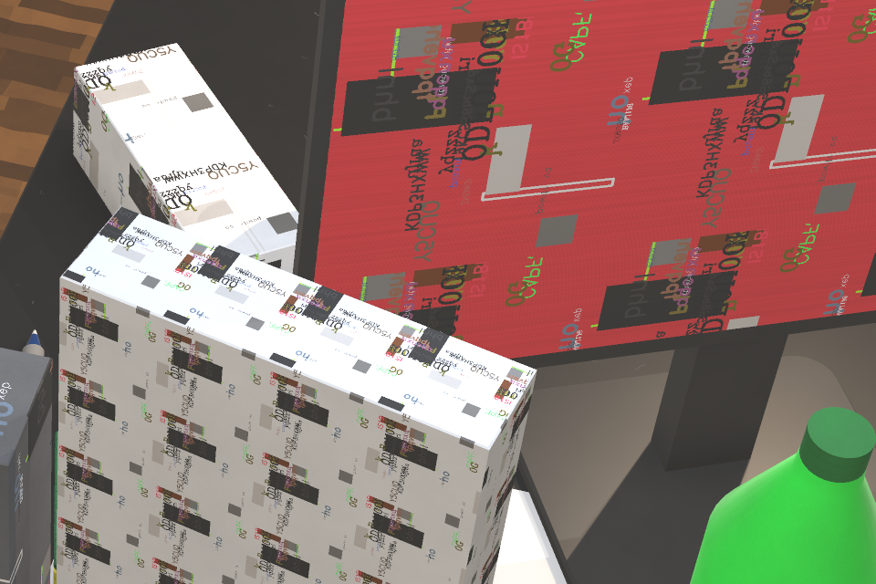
Q1. Distance of the spot at pixel x=48, y=123 from the lens?
Options: 298 centimeters | 164 centimeters
A1. 298 centimeters

Q2. closer one? the box seen at x=177, y=155 / the spot at pixel x=103, y=335
Options: the spot at pixel x=103, y=335 | the box seen at x=177, y=155
A2. the spot at pixel x=103, y=335

Q3. For this image, determine the depth of the spot at pixel x=92, y=21.
Options: 1826 centimeters | 1015 centimeters | 313 centimeters | 564 centimeters
A3. 313 centimeters

Q4. What's the depth to the spot at pixel x=693, y=555?
Options: 137 centimeters | 95 centimeters
A4. 137 centimeters

Q5. How far is the spot at pixel x=429, y=313 from me, looking through this camera?
Options: 376 centimeters | 217 centimeters | 653 centimeters | 125 centimeters
A5. 125 centimeters

